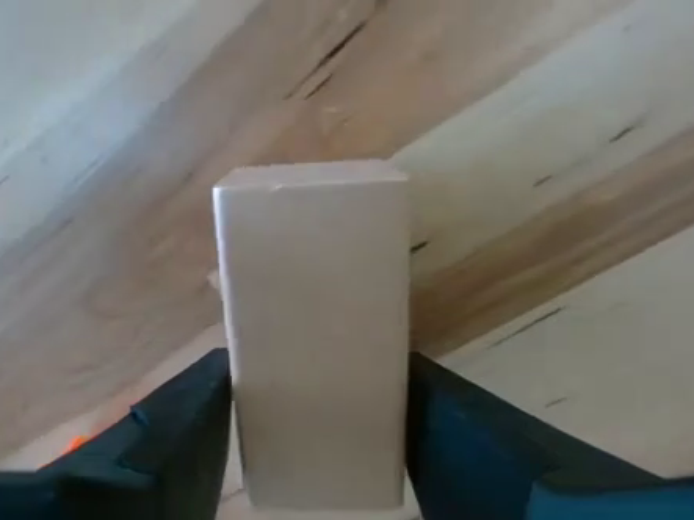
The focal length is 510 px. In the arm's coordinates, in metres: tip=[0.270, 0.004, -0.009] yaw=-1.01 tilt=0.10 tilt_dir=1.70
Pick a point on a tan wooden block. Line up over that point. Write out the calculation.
Tan wooden block: pixel (315, 315)
Going straight down, the gripper lands at: (320, 375)
Gap right in the image ~ -0.001 m
Gap up in the image ~ 0.021 m
Image right, in the arm's axes = (cos(yaw), sin(yaw)) = (cos(-1.01), sin(-1.01)) = (0.532, -0.847)
Image up, in the arm's axes = (-sin(yaw), cos(yaw)) = (0.847, 0.532)
Move = gap right * image right + gap up * image up = -0.001 * (0.532, -0.847) + 0.021 * (0.847, 0.532) = (0.017, 0.012) m
Target = tip + move = (0.270, 0.004) + (0.017, 0.012) = (0.287, 0.016) m
Length of the move = sqrt(0.017**2 + 0.012**2) = 0.021 m
Lined up to begin with (within 0.02 m)? 0.021 >= 0.02, so no
